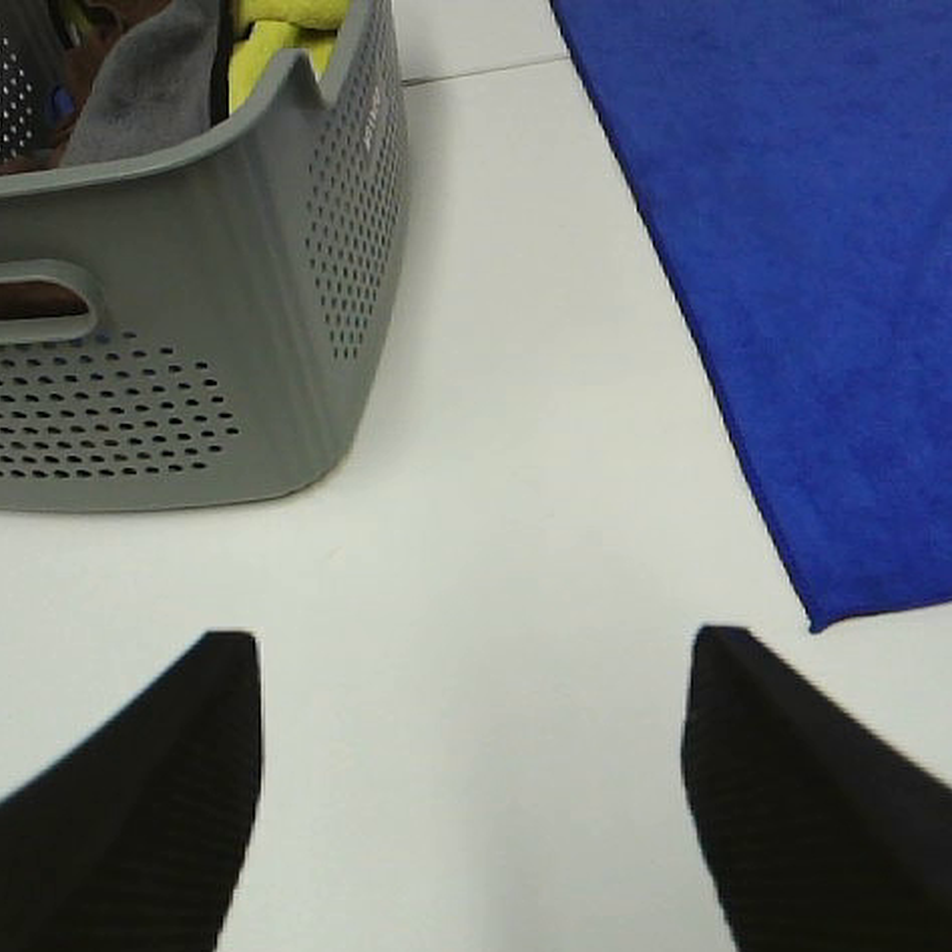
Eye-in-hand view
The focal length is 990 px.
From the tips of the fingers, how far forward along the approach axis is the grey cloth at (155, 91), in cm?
about 40.7 centimetres

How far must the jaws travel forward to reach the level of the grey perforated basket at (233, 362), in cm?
about 27.0 centimetres

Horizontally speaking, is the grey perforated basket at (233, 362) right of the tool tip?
no

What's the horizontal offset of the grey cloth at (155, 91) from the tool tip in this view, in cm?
left 14.5 centimetres

